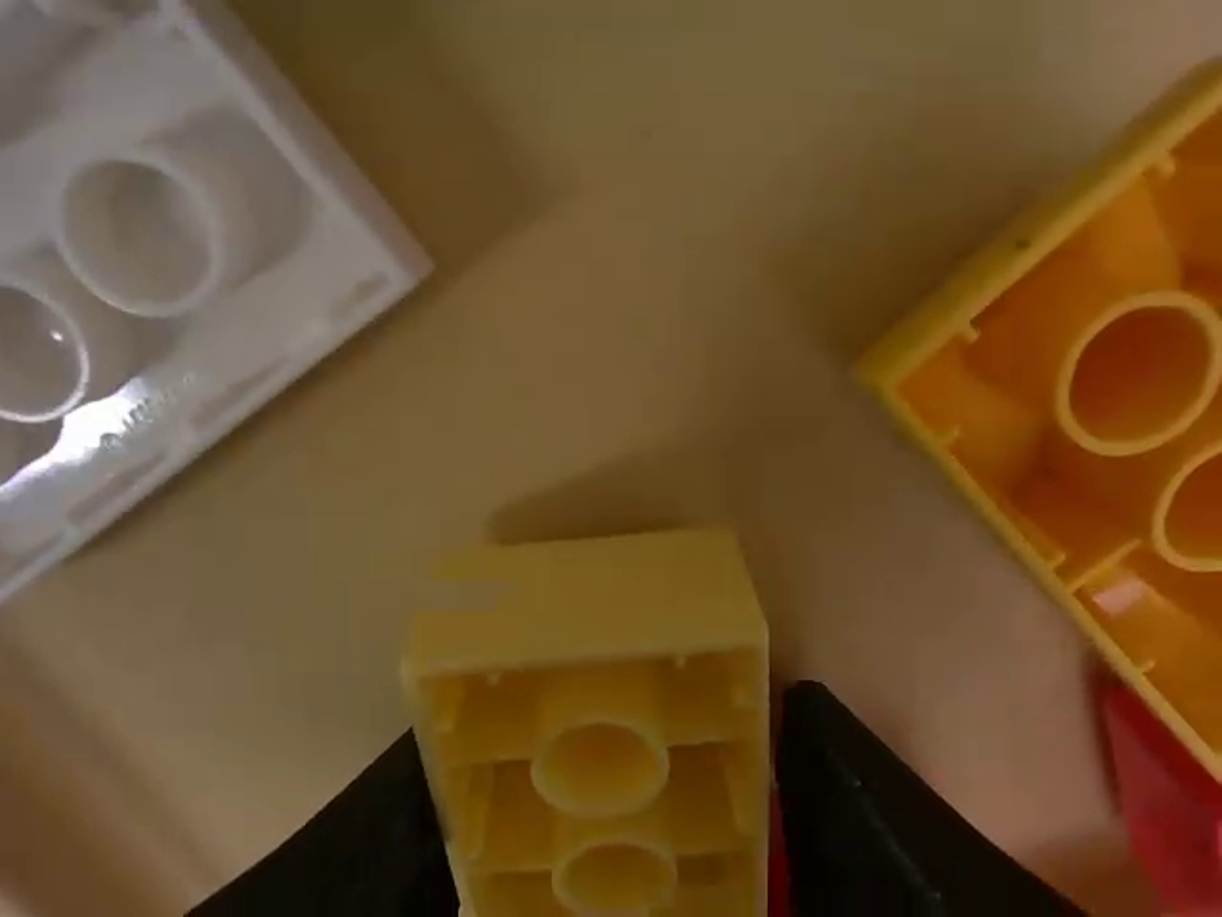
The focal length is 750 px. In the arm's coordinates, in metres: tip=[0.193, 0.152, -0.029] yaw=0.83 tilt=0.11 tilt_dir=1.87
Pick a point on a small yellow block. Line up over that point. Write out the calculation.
Small yellow block: pixel (598, 612)
Going straight down, the gripper lands at: (631, 736)
Gap right in the image ≈ -0.004 m
Gap up in the image ≈ 0.028 m
Image right, in the arm's axes = (cos(yaw), sin(yaw)) = (cos(0.83), sin(0.83)) = (0.675, 0.738)
Image up, in the arm's axes = (-sin(yaw), cos(yaw)) = (-0.738, 0.675)
Move = gap right * image right + gap up * image up = -0.004 * (0.675, 0.738) + 0.028 * (-0.738, 0.675) = (-0.023, 0.016) m
Target = tip + move = (0.193, 0.152) + (-0.023, 0.016) = (0.170, 0.168) m
Length of the move = sqrt((-0.023)^2 + 0.016^2) = 0.028 m
Lined up before the move (within 0.02 m)? 0.028 >= 0.02, so no
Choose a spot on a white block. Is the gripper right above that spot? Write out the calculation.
White block: pixel (144, 249)
Going straight down, the gripper lands at: (631, 736)
Gap right in the image ≈ -0.043 m
Gap up in the image ≈ 0.061 m
Image right, in the arm's axes = (cos(yaw), sin(yaw)) = (cos(0.83), sin(0.83)) = (0.675, 0.738)
Image up, in the arm's axes = (-sin(yaw), cos(yaw)) = (-0.738, 0.675)
Move = gap right * image right + gap up * image up = -0.043 * (0.675, 0.738) + 0.061 * (-0.738, 0.675) = (-0.074, 0.009) m
Target = tip + move = (0.193, 0.152) + (-0.074, 0.009) = (0.119, 0.161) m
Length of the move = sqrt((-0.074)^2 + 0.009^2) = 0.075 m
Lined up (within 0.02 m)? 0.075 >= 0.02, so no
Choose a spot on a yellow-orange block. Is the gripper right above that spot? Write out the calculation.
Yellow-orange block: pixel (1129, 402)
Going straight down, the gripper lands at: (631, 736)
Gap right in the image ≈ 0.044 m
Gap up in the image ≈ 0.048 m
Image right, in the arm's axes = (cos(yaw), sin(yaw)) = (cos(0.83), sin(0.83)) = (0.675, 0.738)
Image up, in the arm's axes = (-sin(yaw), cos(yaw)) = (-0.738, 0.675)
Move = gap right * image right + gap up * image up = 0.044 * (0.675, 0.738) + 0.048 * (-0.738, 0.675) = (-0.006, 0.065) m
Target = tip + move = (0.193, 0.152) + (-0.006, 0.065) = (0.187, 0.217) m
Length of the move = sqrt((-0.006)^2 + 0.065^2) = 0.065 m
Lined up (within 0.02 m)? 0.065 >= 0.02, so no
